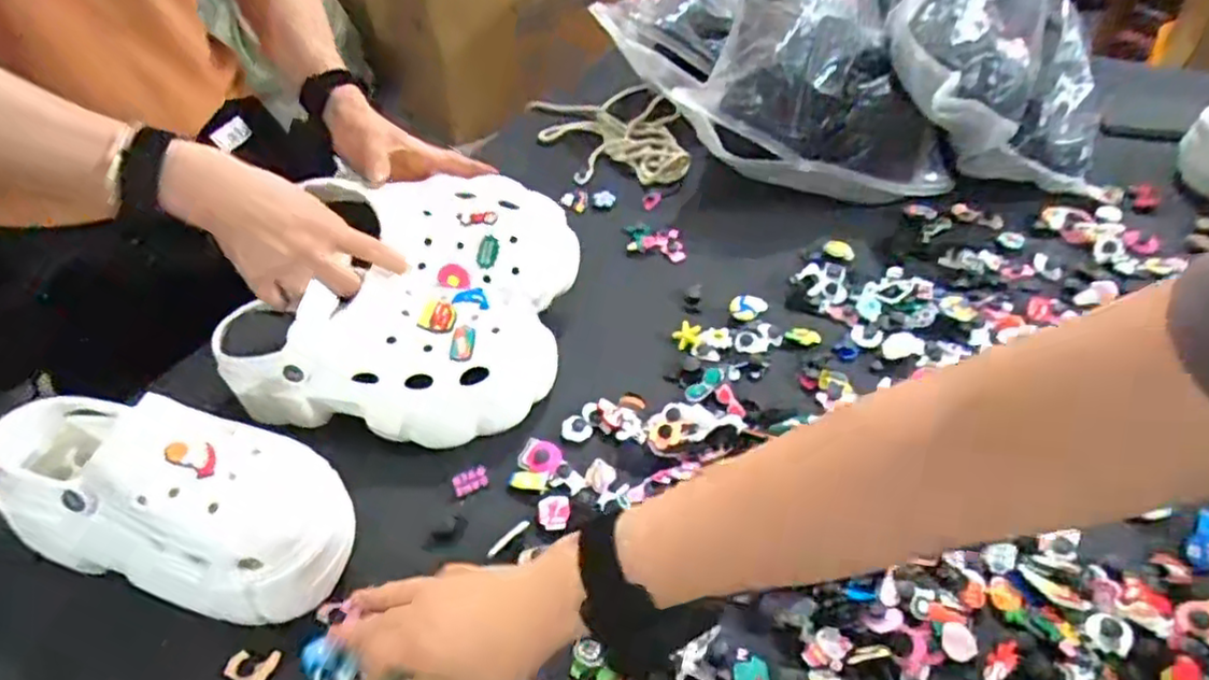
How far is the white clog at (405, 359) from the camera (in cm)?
57.4
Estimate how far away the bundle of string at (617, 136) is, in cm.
86.6
